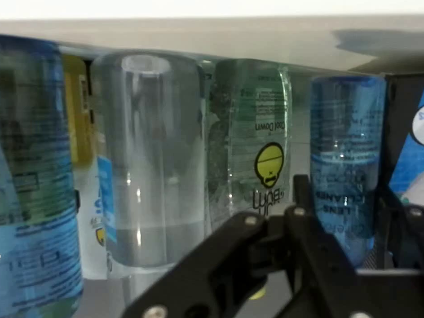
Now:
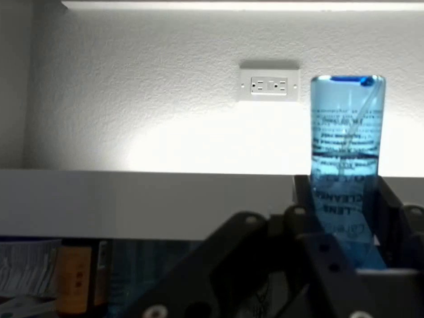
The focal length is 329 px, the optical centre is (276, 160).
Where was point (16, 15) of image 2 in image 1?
out of view
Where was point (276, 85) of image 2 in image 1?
out of view
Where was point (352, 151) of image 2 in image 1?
moved
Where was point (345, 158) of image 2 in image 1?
moved
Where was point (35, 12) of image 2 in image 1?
out of view
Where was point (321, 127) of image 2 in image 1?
moved
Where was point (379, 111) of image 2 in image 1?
moved
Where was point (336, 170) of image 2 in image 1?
moved
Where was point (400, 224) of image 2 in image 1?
on the gripper
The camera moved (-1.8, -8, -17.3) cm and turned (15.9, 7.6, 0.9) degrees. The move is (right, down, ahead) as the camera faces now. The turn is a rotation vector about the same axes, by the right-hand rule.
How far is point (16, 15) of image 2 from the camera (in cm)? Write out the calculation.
Same point in image 1: out of view, so can't triangulate
Estimated depth ≈ 60.6 cm
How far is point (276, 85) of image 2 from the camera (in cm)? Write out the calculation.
Same point in image 1: out of view, so can't triangulate
Estimated depth ≈ 60.5 cm
